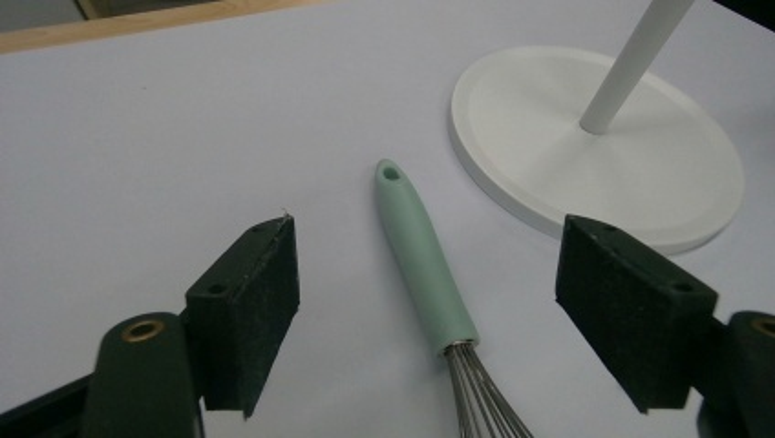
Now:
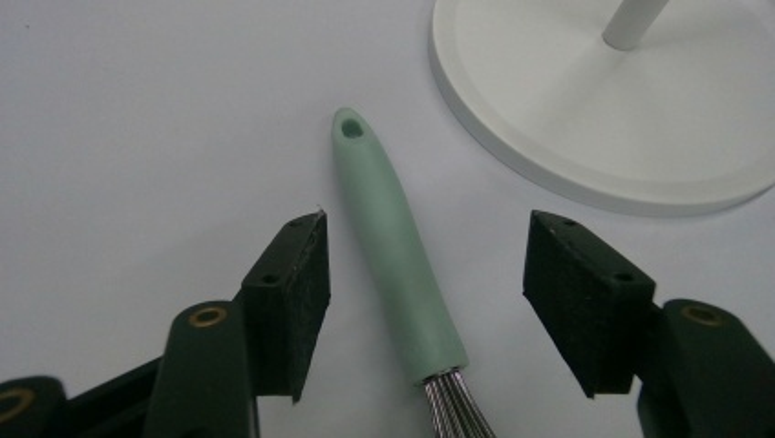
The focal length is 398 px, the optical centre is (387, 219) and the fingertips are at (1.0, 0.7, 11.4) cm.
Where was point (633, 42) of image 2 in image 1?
[603, 128]
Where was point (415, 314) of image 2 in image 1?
[440, 300]
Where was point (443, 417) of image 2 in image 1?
[467, 390]
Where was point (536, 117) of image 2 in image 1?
[532, 176]
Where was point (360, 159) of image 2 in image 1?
[399, 195]
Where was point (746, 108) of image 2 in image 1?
[690, 180]
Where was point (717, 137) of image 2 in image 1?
[669, 199]
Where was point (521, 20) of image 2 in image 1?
[518, 108]
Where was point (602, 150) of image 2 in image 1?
[582, 204]
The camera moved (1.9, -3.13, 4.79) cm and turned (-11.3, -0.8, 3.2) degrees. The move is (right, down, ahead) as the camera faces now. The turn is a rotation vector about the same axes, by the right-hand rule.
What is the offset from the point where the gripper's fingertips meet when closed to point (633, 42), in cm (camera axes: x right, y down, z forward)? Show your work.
In image 1: (603, 128)
Lens distortion: small
Without the rotation = (603, 128) rotated by (11.3, 0.8, -3.2) degrees = (618, 26)
Shift in y = 26 - 42 = -16 px
Pixels from centre = 26 - 219 = -193 px
Depth = (focal length × move down - pixels from centre × move ahead) / shift = (398 × (-3.13) - (-193) × 4.79) / (-16) = (-1245.74 - (-924.47)) / (-16) = -321.27 / (-16) = 20.1 cm
Right of the camera ≈ 12.5 cm
Down from the camera ≈ -9.1 cm
Offset = (right, down, depth) - fingertips = (12.5, -9.1, 20.1) - (1.0, 0.7, 11.4) = (11.5, -9.8, 8.7) cm
Would the fingertips close on that exact spot? no
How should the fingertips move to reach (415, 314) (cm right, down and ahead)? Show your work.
In image 1: (440, 300)
Lens distortion: small
Without the rotation = (440, 300) rotated by (11.3, 0.8, -3.2) degrees = (447, 217)
Shift in y = 217 - 314 = -97 px
Pixels from centre = 217 - 219 = -2 px
Depth = (focal length × move down - pixels from centre × move ahead) / shift = (398 × (-3.13) - (-2) × 4.79) / (-97) = (-1245.74 - (-9.58)) / (-97) = -1236.16 / (-97) = 12.7 cm
Right of the camera = (x - centre x) × depth / focal length = (415 - 387) × 12.7 / 398 = 0.9 cm
Down from the camera = (y - centre y) × depth / focal length = (314 - 219) × 12.7 / 398 = 3.0 cm
Offset = (right, down, depth) - fingertips = (0.9, 3.0, 12.7) - (1.0, 0.7, 11.4) = (-0.1, 2.3, 1.3) cm
Would the fingertips close on that exact spot? no
